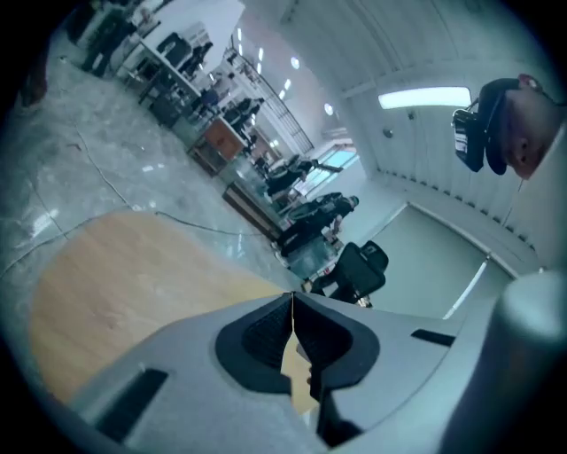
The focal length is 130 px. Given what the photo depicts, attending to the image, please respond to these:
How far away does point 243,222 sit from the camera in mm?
1845

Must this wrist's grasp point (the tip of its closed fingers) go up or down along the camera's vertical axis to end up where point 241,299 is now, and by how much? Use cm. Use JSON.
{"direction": "down", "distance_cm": 16.5}

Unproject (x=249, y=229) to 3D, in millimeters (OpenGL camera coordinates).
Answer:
(-537, -13, -1870)

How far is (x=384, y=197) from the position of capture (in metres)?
2.336

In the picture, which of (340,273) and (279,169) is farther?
(279,169)

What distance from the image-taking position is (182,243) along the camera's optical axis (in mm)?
316

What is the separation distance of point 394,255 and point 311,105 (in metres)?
5.825

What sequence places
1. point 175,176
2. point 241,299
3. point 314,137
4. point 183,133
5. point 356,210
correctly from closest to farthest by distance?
point 241,299 < point 175,176 < point 183,133 < point 356,210 < point 314,137

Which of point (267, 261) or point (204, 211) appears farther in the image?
point (267, 261)

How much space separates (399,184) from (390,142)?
0.865 metres

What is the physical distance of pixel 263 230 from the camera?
85.55 inches

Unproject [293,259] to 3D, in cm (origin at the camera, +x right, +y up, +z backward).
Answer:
(10.2, -48.0, -203.7)

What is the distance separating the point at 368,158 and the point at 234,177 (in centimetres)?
288.3

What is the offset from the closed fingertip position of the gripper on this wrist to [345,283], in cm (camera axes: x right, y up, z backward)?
(50.0, -42.9, -96.7)

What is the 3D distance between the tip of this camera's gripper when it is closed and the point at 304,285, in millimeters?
1958

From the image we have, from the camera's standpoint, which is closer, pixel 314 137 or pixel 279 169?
pixel 279 169

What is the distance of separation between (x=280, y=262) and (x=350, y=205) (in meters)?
1.328

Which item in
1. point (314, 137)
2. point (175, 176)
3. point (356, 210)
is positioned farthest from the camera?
point (314, 137)

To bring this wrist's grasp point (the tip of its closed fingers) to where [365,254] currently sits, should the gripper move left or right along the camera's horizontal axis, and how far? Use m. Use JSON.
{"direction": "right", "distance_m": 0.630}

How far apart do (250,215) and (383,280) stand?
1.822 metres

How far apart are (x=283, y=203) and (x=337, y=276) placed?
2944 mm

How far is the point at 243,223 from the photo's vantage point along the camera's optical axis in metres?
1.822

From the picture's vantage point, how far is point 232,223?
157.6 centimetres

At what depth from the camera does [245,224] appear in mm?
1860

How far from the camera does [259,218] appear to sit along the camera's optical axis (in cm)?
223.2

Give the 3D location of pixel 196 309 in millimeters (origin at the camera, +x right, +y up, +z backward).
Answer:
(-203, -181, -240)

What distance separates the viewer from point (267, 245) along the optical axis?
206.0 centimetres
